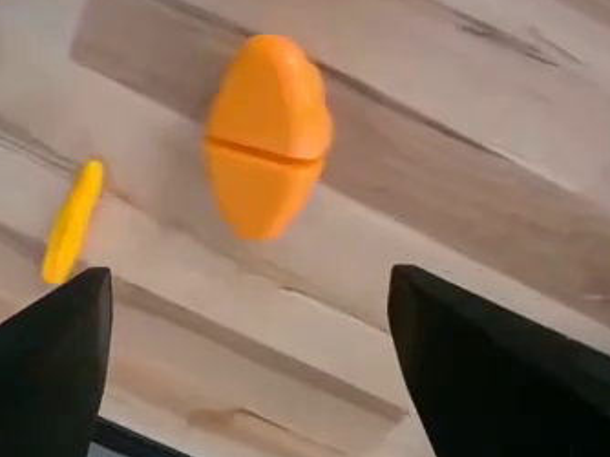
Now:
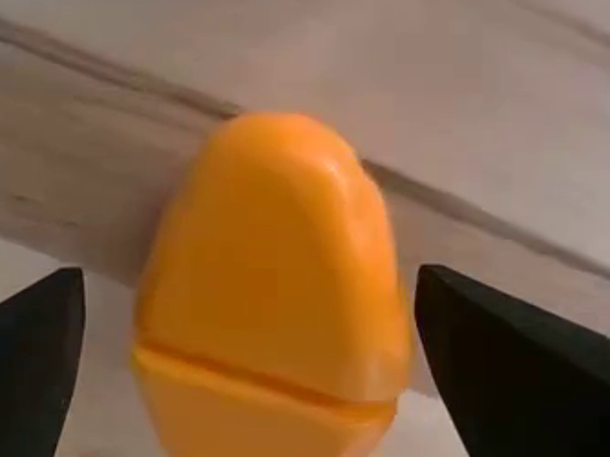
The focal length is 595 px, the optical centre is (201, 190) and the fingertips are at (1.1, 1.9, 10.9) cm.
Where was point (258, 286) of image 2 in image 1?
[259, 108]
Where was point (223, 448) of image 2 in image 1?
[240, 194]
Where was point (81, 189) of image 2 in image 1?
[184, 71]
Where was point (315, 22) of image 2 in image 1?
out of view
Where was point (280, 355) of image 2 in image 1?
[268, 143]
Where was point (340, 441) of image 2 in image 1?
[288, 181]
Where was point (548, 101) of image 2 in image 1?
[420, 39]
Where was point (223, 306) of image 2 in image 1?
[244, 118]
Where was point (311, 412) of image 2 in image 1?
[275, 165]
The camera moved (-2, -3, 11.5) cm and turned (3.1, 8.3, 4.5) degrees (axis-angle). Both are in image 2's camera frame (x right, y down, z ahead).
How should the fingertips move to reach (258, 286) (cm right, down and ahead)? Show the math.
Same point in image 1: (259, 108)
Lens distortion: small
Corrected for the turn = (259, 108) rotated by (-3.1, -8.3, -4.5) degrees = (167, 140)
Disparity in y = 140 - 286 = -146 px
Pixels from centre = 140 - 190 = -50 px
Depth = (focal length · move down - pixels from centre · move ahead) / disparity = (595 · (-3) - (-50) · 11.5) / (-146) = (-1785 - (-575)) / (-146) = -1210 / (-146) = 8.3 cm
Right of the camera = (x - centre x) · depth / focal length = (258 - 201) · 8.3 / 595 = 0.8 cm
Down from the camera = (y - centre y) · depth / focal length = (286 - 190) · 8.3 / 595 = 1.3 cm
From the fingertips = (right, down, depth) - fingertips = (0.8, 1.3, 8.3) - (1.1, 1.9, 10.9) = (-0.3, -0.6, -2.6) cm
Would the fingertips close on that exact spot? maybe
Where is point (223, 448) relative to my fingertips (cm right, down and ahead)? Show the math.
Same point in image 1: (240, 194)
Lens distortion: small
Corrected for the turn = (240, 194) rotated by (-3.1, -8.3, -4.5) degrees = (155, 227)
Disparity in y = 227 - 448 = -221 px
Pixels from centre = 227 - 190 = 37 px
Depth = (focal length · move down - pixels from centre · move ahead) / disparity = (595 · (-3) - 37 · 11.5) / (-221) = (-1785 - 425.5) / (-221) = -2210.5 / (-221) = 10.0 cm
Right of the camera = (x - centre x) · depth / focal length = (223 - 201) · 10.0 / 595 = 0.4 cm
Down from the camera = (y - centre y) · depth / focal length = (448 - 190) · 10.0 / 595 = 4.3 cm
From the fingertips = (right, down, depth) - fingertips = (0.4, 4.3, 10.0) - (1.1, 1.9, 10.9) = (-0.7, 2.4, -0.9) cm
Would the fingertips close on that exact spot? no
